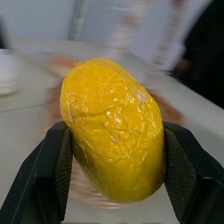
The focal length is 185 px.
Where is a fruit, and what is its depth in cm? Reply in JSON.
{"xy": [110, 130], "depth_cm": 7.6}
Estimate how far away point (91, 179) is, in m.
0.084
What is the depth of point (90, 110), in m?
0.078
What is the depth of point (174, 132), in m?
0.079
